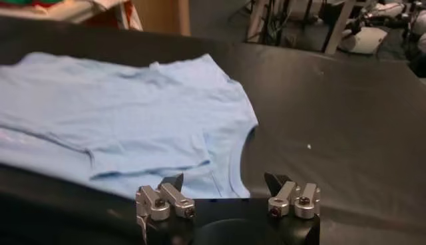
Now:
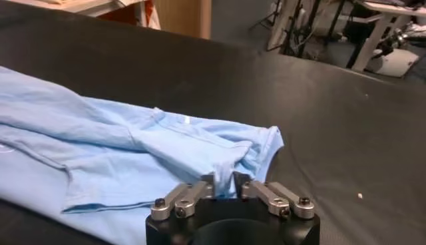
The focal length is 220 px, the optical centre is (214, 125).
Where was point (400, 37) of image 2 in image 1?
[366, 17]
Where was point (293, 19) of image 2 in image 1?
[268, 6]
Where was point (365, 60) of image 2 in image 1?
[336, 41]
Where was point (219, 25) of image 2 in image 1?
[198, 17]
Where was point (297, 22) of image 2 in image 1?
[274, 8]
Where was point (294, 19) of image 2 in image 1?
[270, 6]
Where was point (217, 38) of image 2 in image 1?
[198, 30]
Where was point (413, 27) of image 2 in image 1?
[377, 6]
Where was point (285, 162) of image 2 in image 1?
[257, 130]
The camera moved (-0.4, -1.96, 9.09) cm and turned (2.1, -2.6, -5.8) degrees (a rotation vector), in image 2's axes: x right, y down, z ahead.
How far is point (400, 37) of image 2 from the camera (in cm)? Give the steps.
Same point in image 1: (366, 17)
Lens distortion: small
Without the rotation = (366, 17) rotated by (-2.1, 2.6, 5.8) degrees = (389, 40)
Parallax in x = 389 − 400 = -11 px
Pixels from centre = 389 − 214 = 175 px
Depth = (focal length × move right − pixels from centre × move ahead) / parallax = (220 × (-0.4) − 175 × 9.09) / (-11) = (-88 − 1590.75) / (-11) = -1678.75 / (-11) = 152.6 cm
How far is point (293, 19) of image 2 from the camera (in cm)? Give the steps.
Same point in image 1: (268, 6)
Lens distortion: small
Without the rotation = (268, 6) rotated by (-2.1, 2.6, 5.8) degrees = (289, 21)
Parallax in x = 289 − 293 = -4 px, too small to triangulate
Estimated depth ≈ 197.9 cm
